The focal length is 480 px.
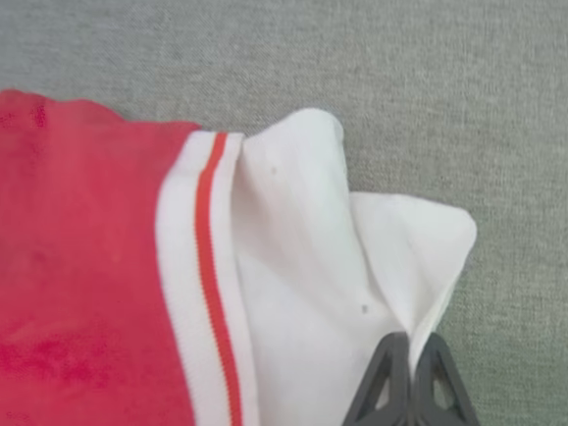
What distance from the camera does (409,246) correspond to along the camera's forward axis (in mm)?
129

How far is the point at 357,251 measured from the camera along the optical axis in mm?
129

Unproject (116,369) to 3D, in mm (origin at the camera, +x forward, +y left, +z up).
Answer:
(138, 43, -41)

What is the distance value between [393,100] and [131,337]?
4.47 inches

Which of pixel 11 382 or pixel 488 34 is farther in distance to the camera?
pixel 488 34

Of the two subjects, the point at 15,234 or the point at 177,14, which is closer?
the point at 15,234

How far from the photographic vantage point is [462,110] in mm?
170

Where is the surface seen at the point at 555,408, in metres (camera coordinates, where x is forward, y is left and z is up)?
(0.127, -0.079, -0.058)

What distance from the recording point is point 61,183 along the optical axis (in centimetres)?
16.0

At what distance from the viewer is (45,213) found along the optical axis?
157 millimetres

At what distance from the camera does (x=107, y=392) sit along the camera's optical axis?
0.447ft

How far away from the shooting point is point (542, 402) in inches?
5.06

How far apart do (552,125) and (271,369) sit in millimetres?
128

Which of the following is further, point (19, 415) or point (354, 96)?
point (354, 96)

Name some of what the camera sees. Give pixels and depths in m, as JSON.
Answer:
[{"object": "white sleeve", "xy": [328, 282], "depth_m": 0.130}]

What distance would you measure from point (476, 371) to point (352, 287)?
0.160 ft

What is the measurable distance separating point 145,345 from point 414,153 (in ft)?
0.333

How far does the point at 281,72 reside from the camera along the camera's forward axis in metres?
0.187
